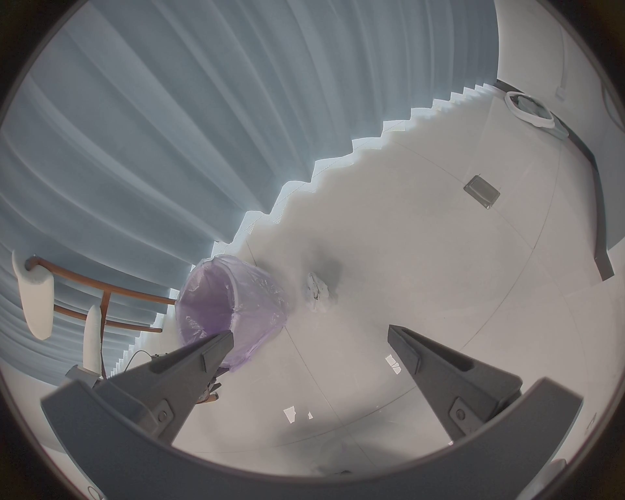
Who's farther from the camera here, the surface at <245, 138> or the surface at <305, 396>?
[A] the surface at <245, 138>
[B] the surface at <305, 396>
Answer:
[A]
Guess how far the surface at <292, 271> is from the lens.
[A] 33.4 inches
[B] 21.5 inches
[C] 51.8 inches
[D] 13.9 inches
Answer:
[B]
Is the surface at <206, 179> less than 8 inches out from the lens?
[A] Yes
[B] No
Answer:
[B]
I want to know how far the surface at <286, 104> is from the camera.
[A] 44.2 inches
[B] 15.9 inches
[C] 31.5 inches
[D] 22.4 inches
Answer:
[B]
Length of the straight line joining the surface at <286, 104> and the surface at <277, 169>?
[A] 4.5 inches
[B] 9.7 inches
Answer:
[B]
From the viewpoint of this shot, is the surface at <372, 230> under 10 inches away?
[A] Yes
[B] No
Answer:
[B]
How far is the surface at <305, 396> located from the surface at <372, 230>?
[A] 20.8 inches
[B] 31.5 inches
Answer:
[A]
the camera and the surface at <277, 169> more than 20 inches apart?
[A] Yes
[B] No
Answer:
[A]
